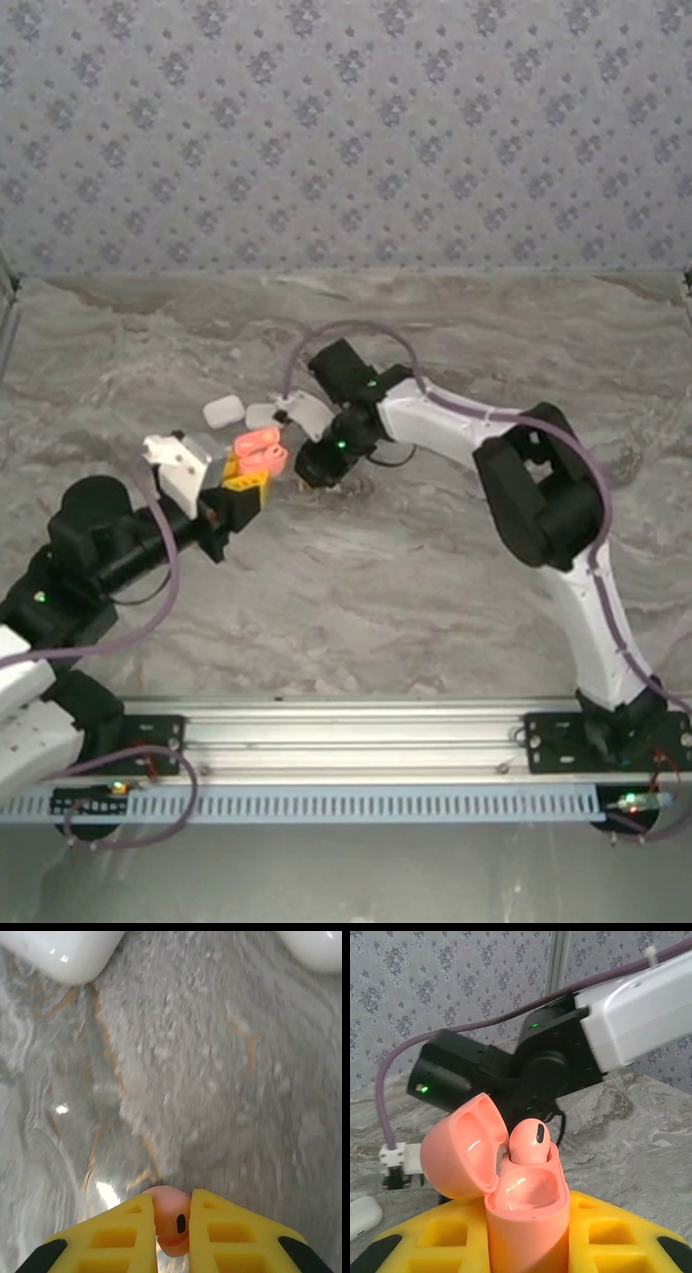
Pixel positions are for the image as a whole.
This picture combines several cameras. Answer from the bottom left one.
Comparing the spot at pixel x=20, y=981 and the spot at pixel x=338, y=1223, the smaller distance from the camera belongs to the spot at pixel x=338, y=1223.
Comparing the spot at pixel x=98, y=1163 and the pink earbud at x=169, y=1218, the smaller distance from the camera belongs to the pink earbud at x=169, y=1218.
The depth of the spot at pixel x=340, y=1035 is 8.9 cm.
